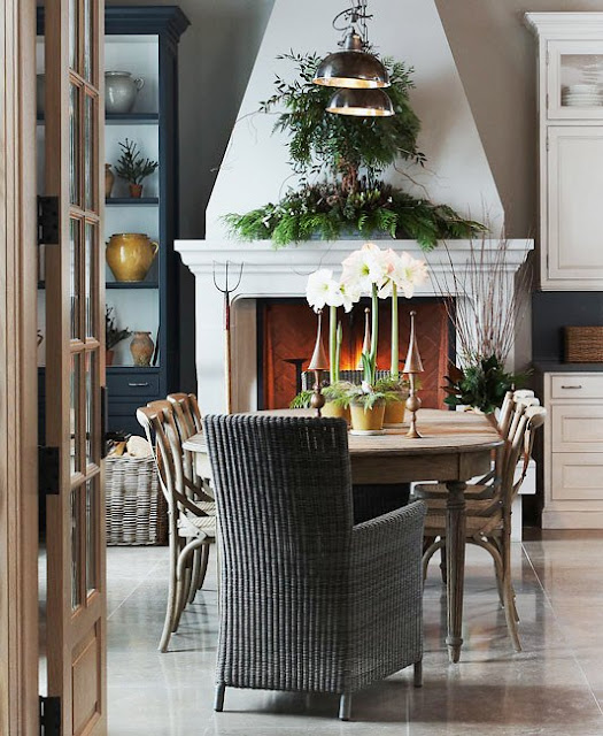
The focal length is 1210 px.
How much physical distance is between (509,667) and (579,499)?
2.94 metres

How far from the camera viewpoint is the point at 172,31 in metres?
7.20

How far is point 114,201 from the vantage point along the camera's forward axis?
7.09m

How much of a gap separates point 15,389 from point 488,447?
6.79ft

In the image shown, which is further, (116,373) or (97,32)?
(116,373)

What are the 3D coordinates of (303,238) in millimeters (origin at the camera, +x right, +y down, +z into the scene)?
(13, -733, 6840)

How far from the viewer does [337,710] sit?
3.82 meters

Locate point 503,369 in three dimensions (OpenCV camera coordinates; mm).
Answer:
(1171, 10, 6984)

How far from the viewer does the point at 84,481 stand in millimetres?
2977

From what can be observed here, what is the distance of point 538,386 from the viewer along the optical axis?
7250 millimetres

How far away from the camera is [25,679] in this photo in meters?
2.67

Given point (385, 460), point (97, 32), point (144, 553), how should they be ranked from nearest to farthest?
point (97, 32) → point (385, 460) → point (144, 553)

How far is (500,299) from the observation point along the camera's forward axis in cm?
697

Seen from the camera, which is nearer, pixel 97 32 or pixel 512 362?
pixel 97 32

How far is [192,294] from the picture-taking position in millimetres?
7637

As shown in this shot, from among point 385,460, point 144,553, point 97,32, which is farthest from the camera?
point 144,553

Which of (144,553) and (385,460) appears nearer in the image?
(385,460)

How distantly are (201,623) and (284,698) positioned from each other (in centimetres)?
103

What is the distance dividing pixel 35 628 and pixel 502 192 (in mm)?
5477

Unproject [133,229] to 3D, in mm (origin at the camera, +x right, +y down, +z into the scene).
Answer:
(-1012, -835, 7273)

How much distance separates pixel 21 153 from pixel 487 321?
4658 millimetres

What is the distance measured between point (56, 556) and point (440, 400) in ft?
15.7

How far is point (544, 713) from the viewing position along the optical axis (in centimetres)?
375
